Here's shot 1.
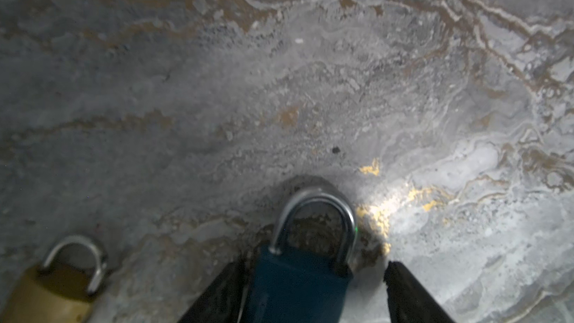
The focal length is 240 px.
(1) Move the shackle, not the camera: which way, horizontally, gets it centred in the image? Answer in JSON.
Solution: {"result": "right"}
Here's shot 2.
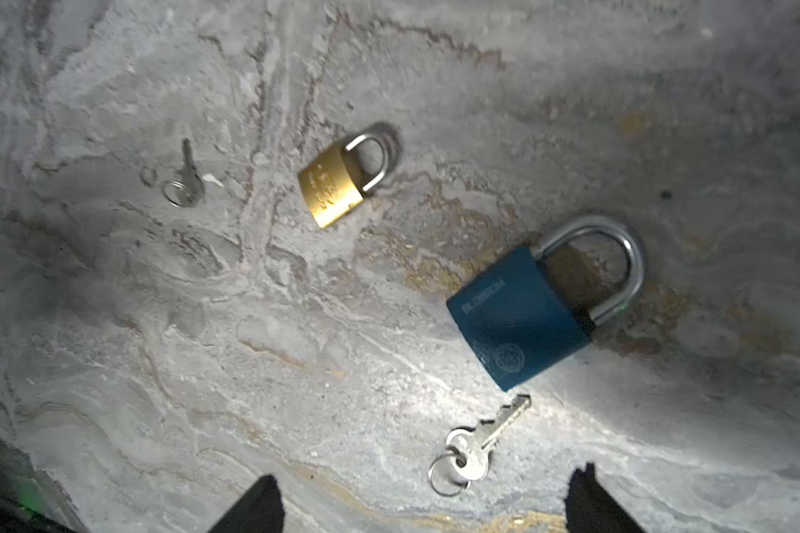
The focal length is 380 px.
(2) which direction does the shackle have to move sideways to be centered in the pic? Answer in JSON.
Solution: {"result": "left"}
